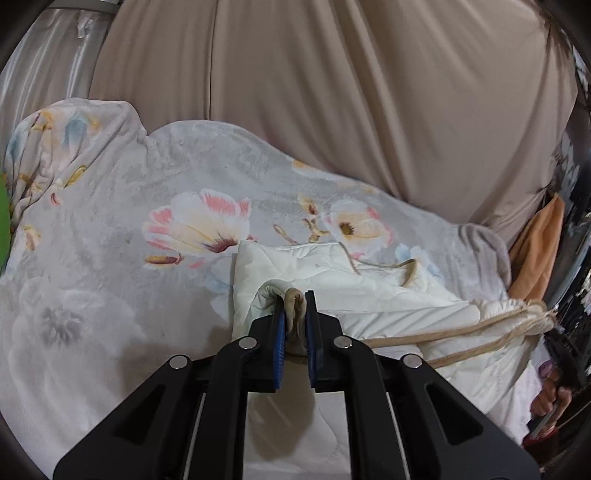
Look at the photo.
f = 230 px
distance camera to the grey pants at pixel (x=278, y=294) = No grey pants in view
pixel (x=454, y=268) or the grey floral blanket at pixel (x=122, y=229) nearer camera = The grey floral blanket at pixel (x=122, y=229)
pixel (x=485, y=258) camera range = 58.2 cm
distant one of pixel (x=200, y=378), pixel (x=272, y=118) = Pixel (x=272, y=118)
